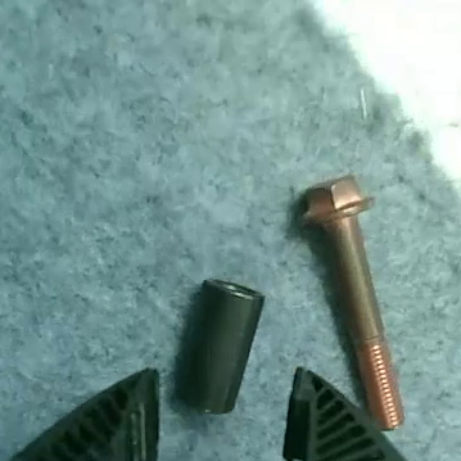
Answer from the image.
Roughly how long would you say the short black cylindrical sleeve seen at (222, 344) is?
Roughly 1.4 in
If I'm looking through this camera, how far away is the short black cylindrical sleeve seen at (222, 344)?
Roughly 6.2 in
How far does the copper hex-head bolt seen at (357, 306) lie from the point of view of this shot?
Roughly 6.5 in
